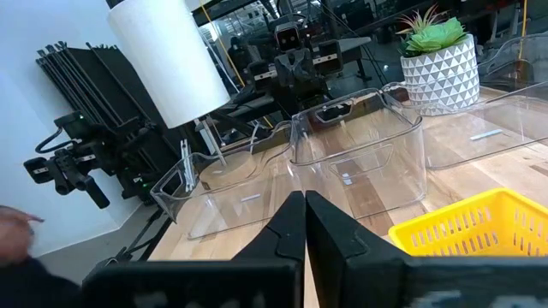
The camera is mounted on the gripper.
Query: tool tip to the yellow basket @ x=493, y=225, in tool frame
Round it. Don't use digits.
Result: Eight inches to the right, then four inches down, then five inches forward
